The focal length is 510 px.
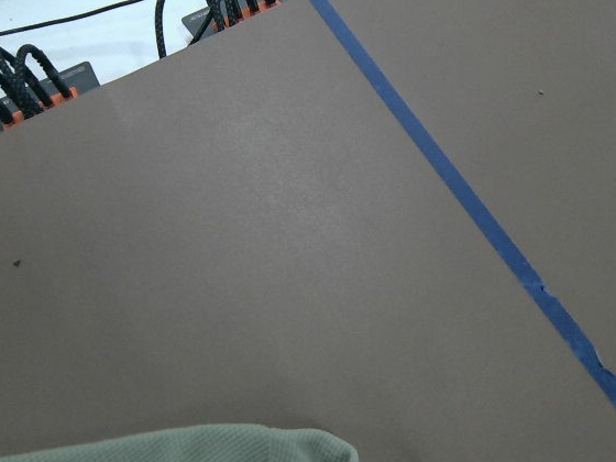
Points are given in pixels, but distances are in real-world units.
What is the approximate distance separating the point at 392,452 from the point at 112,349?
0.136 metres

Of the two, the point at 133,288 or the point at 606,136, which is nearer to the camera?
the point at 133,288

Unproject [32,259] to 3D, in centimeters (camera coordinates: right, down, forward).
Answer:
(-13.8, 1.4, 26.0)

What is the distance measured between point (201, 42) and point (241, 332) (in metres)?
0.179

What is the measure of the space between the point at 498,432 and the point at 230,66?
241 millimetres

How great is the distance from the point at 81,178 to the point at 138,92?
0.198 feet

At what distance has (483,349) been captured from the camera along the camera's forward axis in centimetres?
23.6

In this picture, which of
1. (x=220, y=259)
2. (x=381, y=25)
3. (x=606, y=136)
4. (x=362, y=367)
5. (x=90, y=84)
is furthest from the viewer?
(x=90, y=84)

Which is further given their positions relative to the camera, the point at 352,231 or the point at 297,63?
the point at 297,63

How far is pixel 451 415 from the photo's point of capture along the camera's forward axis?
0.225m

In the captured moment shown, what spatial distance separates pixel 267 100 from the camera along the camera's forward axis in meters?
0.293

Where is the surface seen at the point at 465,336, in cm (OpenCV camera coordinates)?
(7.5, 5.0, 23.8)

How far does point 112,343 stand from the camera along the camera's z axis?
242 mm

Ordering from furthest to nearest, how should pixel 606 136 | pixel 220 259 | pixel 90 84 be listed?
pixel 90 84 > pixel 606 136 > pixel 220 259

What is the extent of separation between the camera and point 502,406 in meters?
0.226

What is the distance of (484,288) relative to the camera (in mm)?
246

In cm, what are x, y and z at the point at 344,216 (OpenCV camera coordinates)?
(1.9, -0.8, 26.4)

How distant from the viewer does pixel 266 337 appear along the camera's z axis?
24.1cm

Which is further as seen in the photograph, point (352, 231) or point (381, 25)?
point (381, 25)

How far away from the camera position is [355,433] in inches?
8.81

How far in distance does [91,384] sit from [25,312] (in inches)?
1.97

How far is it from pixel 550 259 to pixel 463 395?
82 mm

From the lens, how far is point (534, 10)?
0.313 meters
